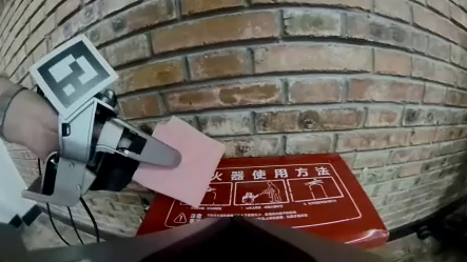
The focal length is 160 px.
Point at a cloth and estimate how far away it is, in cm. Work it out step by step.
Location: (187, 160)
Endpoints: (164, 195), (195, 128)
Size in the image = sqrt((195 - 164)^2 + (195 - 128)^2) = 74 px
Physical size: about 10.5 cm
Distance = focal length * physical size / size in the image = 160 * 10.5 / 74 = 22.7 cm
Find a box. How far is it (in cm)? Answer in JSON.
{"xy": [313, 194], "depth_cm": 22.8}
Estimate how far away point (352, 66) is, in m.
0.25
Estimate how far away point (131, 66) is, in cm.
27.9
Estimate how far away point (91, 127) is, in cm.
11.0
